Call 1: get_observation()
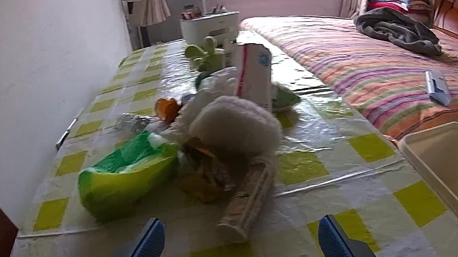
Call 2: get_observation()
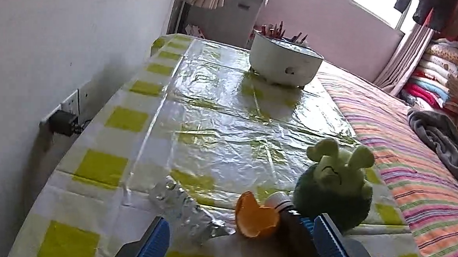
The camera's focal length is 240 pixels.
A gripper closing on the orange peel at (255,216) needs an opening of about 5 centimeters.
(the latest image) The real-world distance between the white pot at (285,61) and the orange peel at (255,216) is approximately 48 centimeters.
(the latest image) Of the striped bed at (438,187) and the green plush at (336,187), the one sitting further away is the striped bed.
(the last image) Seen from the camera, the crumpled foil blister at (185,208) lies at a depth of 23 centimeters.
